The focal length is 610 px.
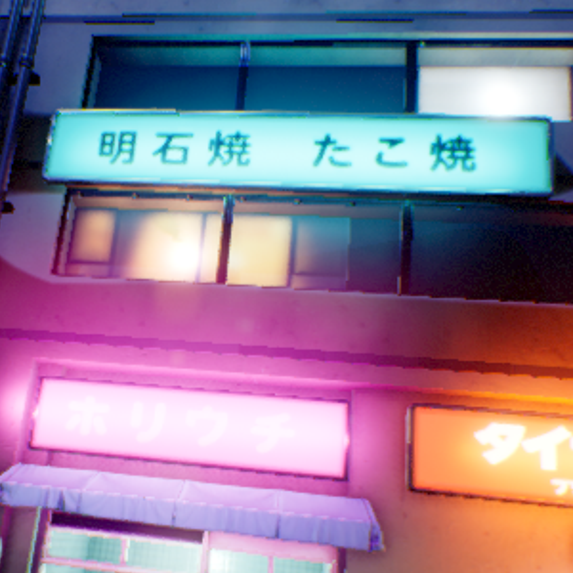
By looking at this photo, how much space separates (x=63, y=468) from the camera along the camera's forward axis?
325 inches

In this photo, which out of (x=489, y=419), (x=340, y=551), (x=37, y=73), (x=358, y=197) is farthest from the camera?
(x=37, y=73)

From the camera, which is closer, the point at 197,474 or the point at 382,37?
the point at 197,474

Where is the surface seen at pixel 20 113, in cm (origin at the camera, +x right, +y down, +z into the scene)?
(-450, -285, 1017)

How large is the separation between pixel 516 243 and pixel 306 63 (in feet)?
15.8

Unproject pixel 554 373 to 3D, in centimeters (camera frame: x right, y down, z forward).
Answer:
(356, 128, 907)

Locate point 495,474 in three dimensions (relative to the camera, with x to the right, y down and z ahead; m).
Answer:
(2.74, 2.59, 8.54)

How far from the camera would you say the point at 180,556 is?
10.7 metres

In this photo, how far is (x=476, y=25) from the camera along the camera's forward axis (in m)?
11.5

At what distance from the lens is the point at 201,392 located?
8.76 m

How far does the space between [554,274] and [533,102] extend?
10.1 ft

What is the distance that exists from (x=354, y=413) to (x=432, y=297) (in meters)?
2.08

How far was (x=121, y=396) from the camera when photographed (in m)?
8.67

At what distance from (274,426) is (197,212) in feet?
13.2

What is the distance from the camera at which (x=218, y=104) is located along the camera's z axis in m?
11.6

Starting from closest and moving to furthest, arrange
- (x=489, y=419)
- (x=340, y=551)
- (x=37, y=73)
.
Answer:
(x=340, y=551), (x=489, y=419), (x=37, y=73)

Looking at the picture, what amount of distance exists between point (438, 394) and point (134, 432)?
4.41 meters

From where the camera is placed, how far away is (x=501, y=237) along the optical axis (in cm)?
1065

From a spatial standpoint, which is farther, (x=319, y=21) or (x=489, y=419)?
(x=319, y=21)

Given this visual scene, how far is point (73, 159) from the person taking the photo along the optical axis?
10.1 metres

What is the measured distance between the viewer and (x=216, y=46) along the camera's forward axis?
37.5ft

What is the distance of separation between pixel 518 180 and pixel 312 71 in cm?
411

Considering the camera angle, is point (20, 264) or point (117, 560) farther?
point (117, 560)
